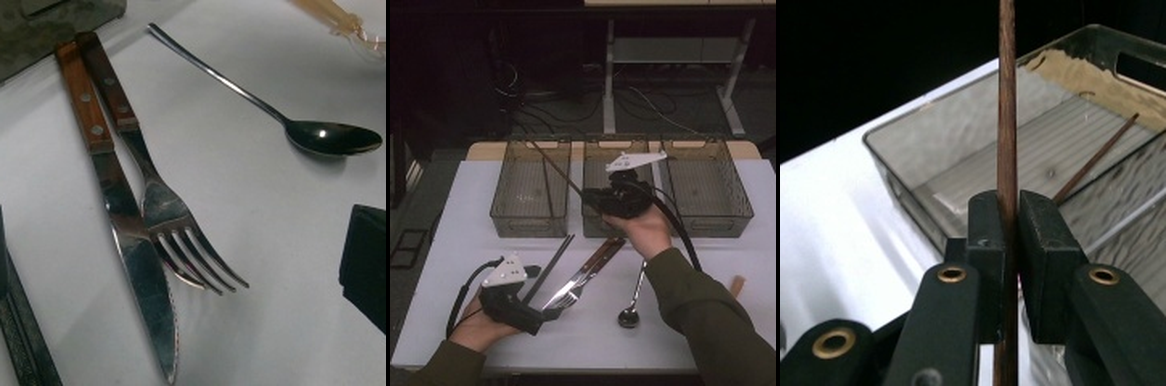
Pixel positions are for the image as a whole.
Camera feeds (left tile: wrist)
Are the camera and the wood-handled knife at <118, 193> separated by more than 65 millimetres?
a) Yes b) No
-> a)
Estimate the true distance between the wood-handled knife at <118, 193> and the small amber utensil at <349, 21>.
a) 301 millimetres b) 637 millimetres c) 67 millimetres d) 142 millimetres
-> a)
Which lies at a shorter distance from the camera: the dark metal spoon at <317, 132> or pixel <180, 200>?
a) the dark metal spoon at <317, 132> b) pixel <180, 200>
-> b)
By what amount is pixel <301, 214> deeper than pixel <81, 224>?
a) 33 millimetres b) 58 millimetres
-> a)
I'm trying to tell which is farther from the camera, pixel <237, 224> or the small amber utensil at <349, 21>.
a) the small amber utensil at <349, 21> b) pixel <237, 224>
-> a)
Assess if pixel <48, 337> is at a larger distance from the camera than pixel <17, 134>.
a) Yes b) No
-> b)
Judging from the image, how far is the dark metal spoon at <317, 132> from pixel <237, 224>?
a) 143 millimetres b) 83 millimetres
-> b)
